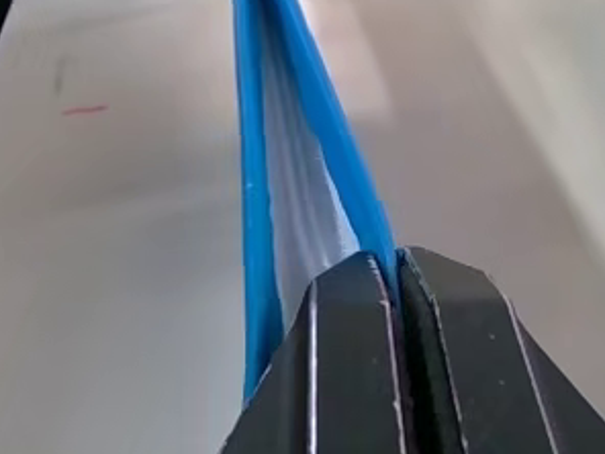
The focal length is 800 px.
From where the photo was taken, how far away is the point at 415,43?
0.917 ft

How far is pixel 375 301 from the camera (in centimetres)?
7.7

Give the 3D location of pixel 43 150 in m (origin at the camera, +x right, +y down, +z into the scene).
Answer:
(-0.089, -0.026, 0.276)

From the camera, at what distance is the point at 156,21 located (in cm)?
32.2

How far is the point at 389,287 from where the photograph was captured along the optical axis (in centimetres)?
8.3

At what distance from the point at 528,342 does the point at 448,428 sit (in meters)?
0.013

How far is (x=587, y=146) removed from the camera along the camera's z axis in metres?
0.227

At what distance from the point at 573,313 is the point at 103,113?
176 millimetres

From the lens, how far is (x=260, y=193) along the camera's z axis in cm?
12.2

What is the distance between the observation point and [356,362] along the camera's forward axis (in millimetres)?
69

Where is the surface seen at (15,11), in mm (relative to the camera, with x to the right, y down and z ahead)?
(-124, -93, 347)

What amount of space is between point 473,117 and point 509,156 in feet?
0.070

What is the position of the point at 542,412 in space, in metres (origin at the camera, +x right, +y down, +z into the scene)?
(0.020, 0.015, 0.065)

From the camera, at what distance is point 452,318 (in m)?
0.074

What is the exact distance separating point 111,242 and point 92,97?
3.04 inches

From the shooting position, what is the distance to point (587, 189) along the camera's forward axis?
21.6 centimetres
